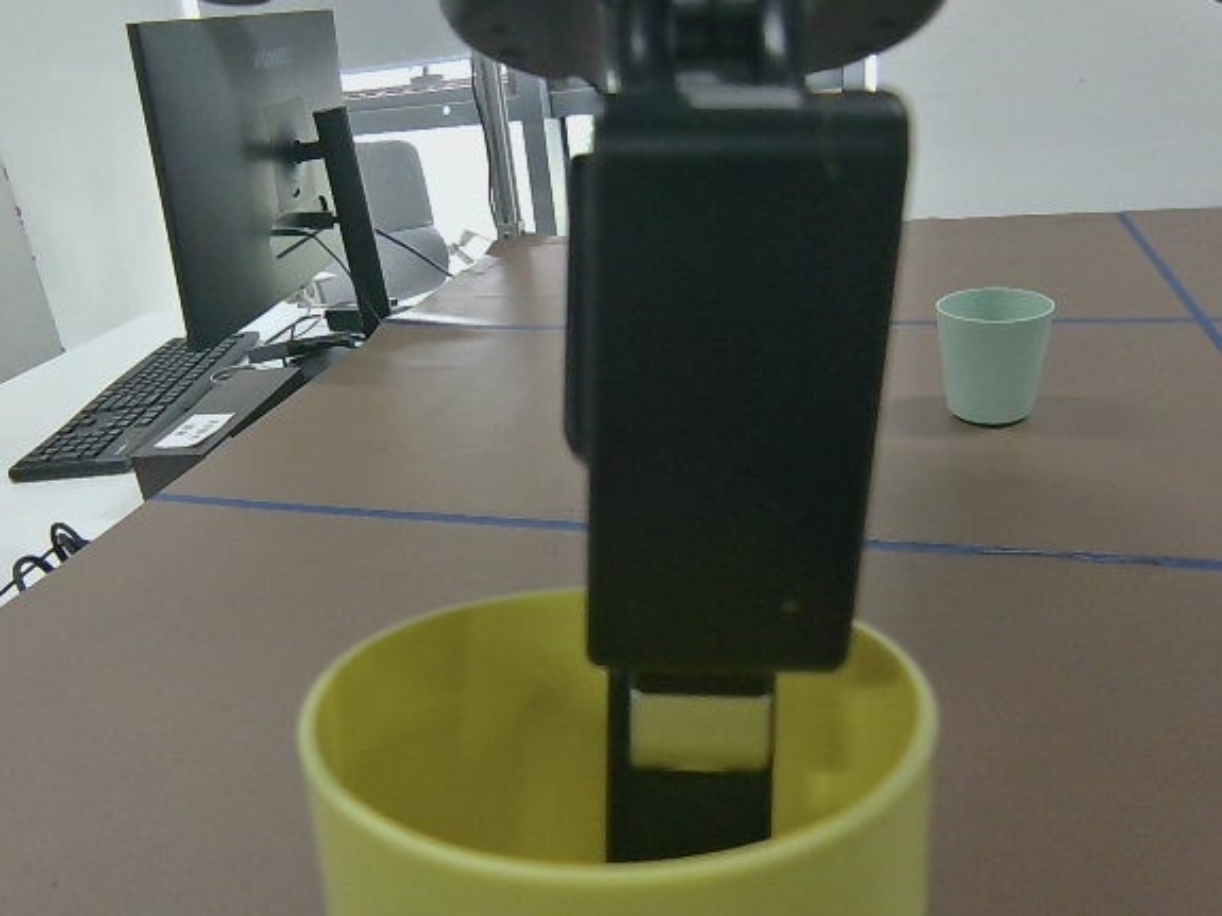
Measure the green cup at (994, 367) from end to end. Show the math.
True size ≈ 10.4 cm
Edges: (994, 287), (994, 426)
Apparent size = 426 − 287 = 139 px
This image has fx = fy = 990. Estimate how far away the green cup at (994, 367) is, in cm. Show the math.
Distance from the camera = focal length × true size ÷ apparent size = 990 × 10.4 ÷ 139 = 74.1 cm
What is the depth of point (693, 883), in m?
0.093
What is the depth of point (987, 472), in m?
0.658
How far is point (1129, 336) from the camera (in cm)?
83.5
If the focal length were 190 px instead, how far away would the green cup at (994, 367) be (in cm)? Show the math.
Distance from the camera = focal length × true size ÷ apparent size = 190 × 10.4 ÷ 139 = 14.2 cm
